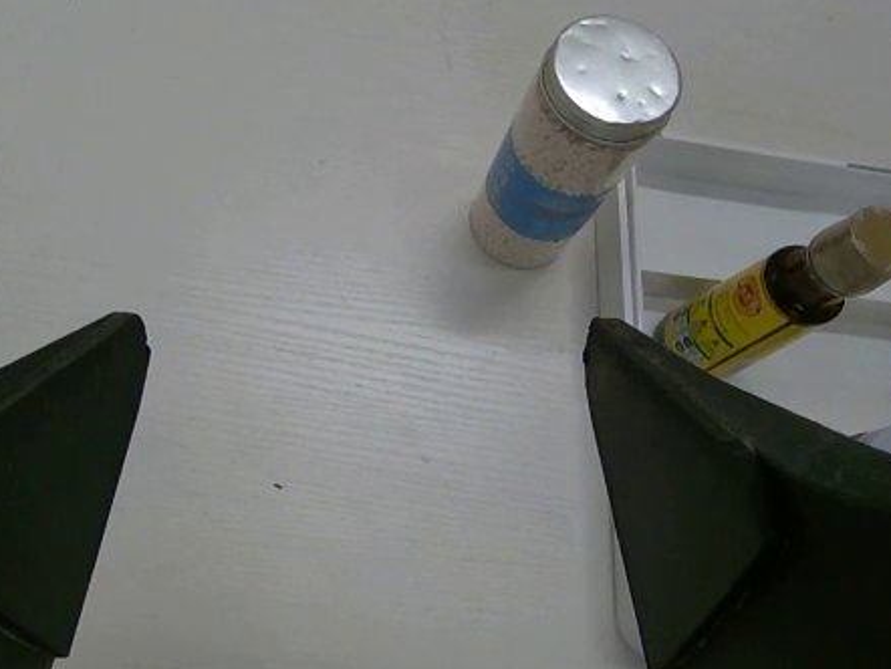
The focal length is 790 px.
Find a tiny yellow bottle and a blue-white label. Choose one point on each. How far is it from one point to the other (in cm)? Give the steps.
Tiny yellow bottle: at (789, 293), depth ~ 33.0 cm
Blue-white label: at (533, 208), depth ~ 38.8 cm
Offset in the image plane ~ 10.5 cm
Depth offset = 38.8 - 33.0 = 5.8 cm
Total distance = sqrt(offset in the image plane**2 + depth offset**2) = sqrt(10.5**2 + 5.8**2) = 12.0 cm
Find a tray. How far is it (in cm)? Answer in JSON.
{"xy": [698, 212], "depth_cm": 47.2}
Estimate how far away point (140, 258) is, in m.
0.42
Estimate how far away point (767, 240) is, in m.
0.47
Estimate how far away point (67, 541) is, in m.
0.12
